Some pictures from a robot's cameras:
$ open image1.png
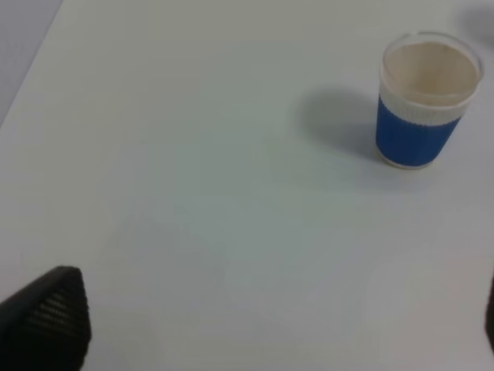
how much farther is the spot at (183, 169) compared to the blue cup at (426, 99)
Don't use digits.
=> ten centimetres
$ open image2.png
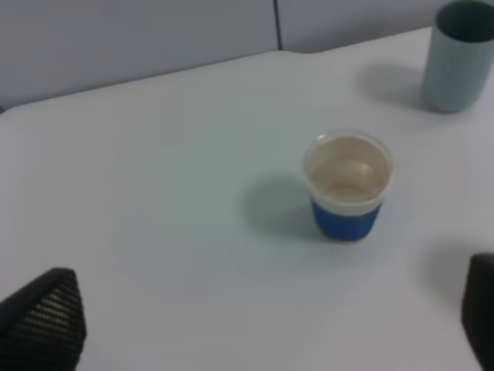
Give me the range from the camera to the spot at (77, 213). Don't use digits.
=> fifty centimetres
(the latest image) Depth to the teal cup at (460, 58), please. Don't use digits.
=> forty-seven centimetres
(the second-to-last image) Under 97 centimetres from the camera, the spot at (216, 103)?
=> yes
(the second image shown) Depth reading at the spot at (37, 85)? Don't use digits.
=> sixty-one centimetres
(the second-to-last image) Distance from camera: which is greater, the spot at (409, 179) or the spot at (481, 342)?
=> the spot at (409, 179)
